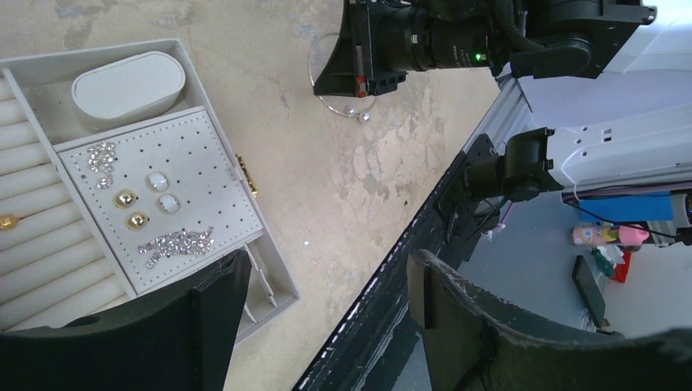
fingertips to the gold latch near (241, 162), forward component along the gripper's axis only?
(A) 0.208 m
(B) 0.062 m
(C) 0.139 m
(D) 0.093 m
(C) 0.139 m
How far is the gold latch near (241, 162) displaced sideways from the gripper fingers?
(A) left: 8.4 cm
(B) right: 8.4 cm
(A) left: 8.4 cm
